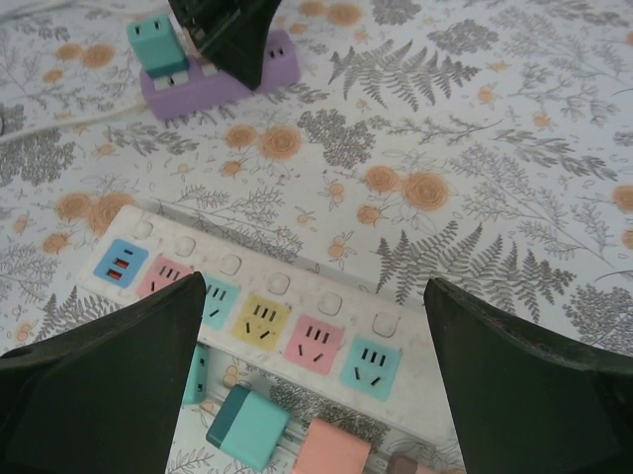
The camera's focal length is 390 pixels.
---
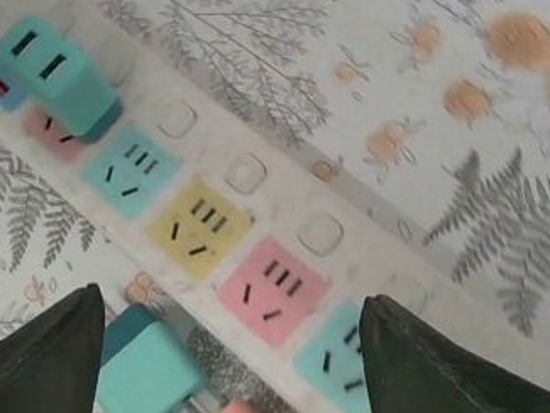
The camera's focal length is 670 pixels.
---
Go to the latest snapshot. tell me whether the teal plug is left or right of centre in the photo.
Left

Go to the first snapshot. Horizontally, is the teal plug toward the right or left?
Left

